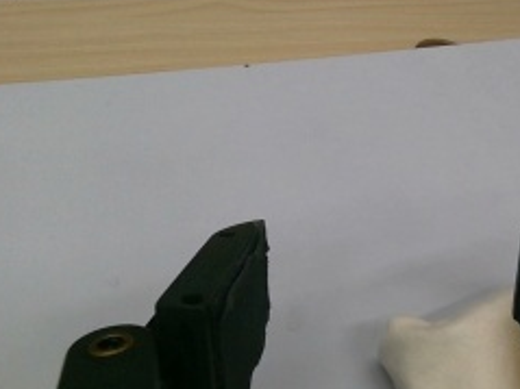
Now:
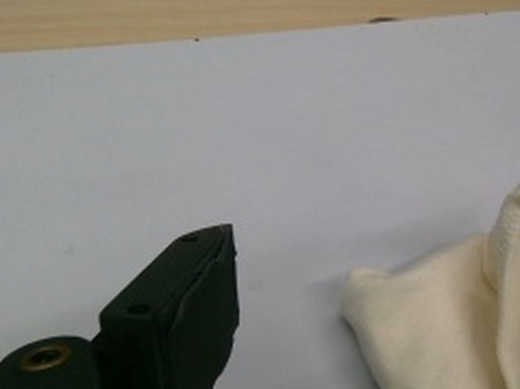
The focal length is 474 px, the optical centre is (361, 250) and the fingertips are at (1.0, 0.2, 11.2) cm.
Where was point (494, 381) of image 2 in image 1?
out of view
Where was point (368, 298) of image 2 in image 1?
[409, 350]
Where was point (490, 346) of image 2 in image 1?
out of view
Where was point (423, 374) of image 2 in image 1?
out of view
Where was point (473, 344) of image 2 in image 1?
out of view
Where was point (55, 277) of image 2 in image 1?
[102, 309]
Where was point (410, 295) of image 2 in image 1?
[452, 348]
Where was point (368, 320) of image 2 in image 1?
[408, 372]
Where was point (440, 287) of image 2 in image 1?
[482, 341]
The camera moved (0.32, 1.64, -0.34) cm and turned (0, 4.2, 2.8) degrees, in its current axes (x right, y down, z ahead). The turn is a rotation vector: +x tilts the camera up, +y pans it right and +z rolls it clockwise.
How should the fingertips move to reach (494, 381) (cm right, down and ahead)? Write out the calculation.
Match in image 1: out of view, so can't triangulate
Depth by eye: about 16.2 cm
Right of the camera = (x - centre x) * depth / focal length = (494 - 361) * 16.2 / 474 = 4.5 cm
Down from the camera = (y - centre y) * depth / focal length = (381 - 250) * 16.2 / 474 = 4.5 cm
From the fingertips = (right, down, depth) - fingertips = (4.5, 4.5, 16.2) - (1.0, 0.2, 11.2) = (3.5, 4.3, 5.0) cm
Between the fingers? no
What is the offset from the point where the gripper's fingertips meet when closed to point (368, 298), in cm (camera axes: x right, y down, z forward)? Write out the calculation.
Match in image 1: (409, 350)
Lens distortion: small
With the camera's turn undone = (409, 350) rotated by (0, -4.2, -2.8) degrees = (379, 348)
Shift in y = 348 - 298 = 50 px
Pixels from centre = 348 - 250 = 98 px
Depth = (focal length * move down - pixels from centre * move ahead) / shift = (474 * 1.64 - 98 * (-0.34)) / 50 = (777.36 - (-33.32)) / 50 = 810.68 / 50 = 16.2 cm
Right of the camera = (x - centre x) * depth / focal length = (368 - 361) * 16.2 / 474 = 0.2 cm
Down from the camera = (y - centre y) * depth / focal length = (298 - 250) * 16.2 / 474 = 1.6 cm
From the fingertips = (right, down, depth) - fingertips = (0.2, 1.6, 16.2) - (1.0, 0.2, 11.2) = (-0.8, 1.4, 5.0) cm
Between the fingers? no
